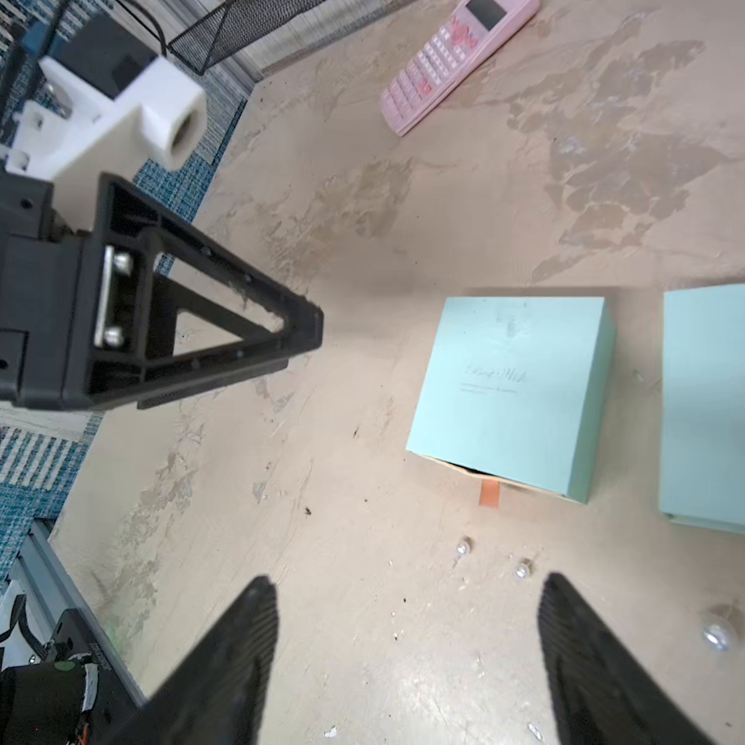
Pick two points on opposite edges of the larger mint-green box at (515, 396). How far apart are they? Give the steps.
Physical size ≈ 9.5 cm
Edge pixels: (495, 478), (541, 297)
Size in pixels = √((541 − 495)² + (478 − 297)²) = 187 px
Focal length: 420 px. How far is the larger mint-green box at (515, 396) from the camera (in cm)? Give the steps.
Depth = focal length × physical size ÷ size in pixels = 420 × 9.5 ÷ 187 = 21.3 cm
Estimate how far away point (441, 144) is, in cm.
37.6
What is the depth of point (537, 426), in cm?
21.2
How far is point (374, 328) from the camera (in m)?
0.34
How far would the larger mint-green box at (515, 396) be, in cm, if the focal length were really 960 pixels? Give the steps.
Depth = focal length × physical size ÷ size in pixels = 960 × 9.5 ÷ 187 = 48.8 cm
